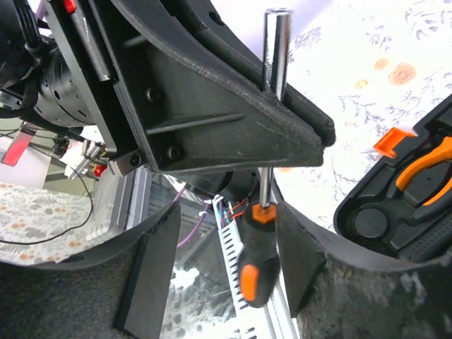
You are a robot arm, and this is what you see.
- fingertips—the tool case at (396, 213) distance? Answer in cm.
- It measures 24.9 centimetres.
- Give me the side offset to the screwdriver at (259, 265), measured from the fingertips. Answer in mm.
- 20 millimetres to the right.
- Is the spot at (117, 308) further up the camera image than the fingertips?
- No.
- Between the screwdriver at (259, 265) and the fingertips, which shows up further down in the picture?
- In the picture, the screwdriver at (259, 265) appears further down.
